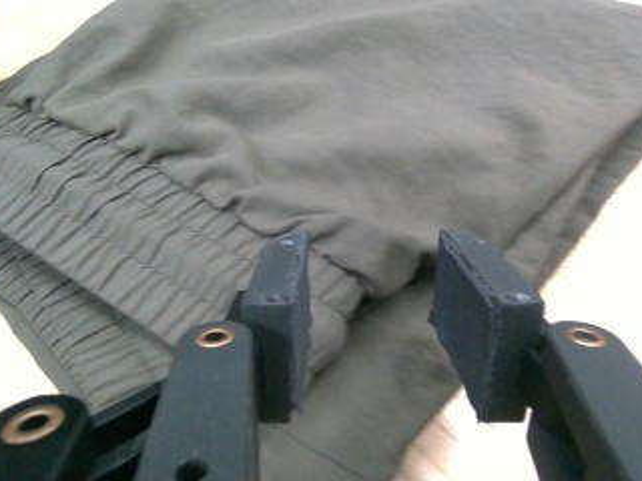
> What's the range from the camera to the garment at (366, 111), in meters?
0.178 m
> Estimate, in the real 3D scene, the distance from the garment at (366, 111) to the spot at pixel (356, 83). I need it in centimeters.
2.0 cm
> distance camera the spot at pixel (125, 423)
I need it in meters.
0.062 m
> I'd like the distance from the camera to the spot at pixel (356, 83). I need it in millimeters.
190 mm
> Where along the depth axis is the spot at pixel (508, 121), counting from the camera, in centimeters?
15.8 cm
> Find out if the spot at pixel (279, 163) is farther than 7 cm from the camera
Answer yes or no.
yes
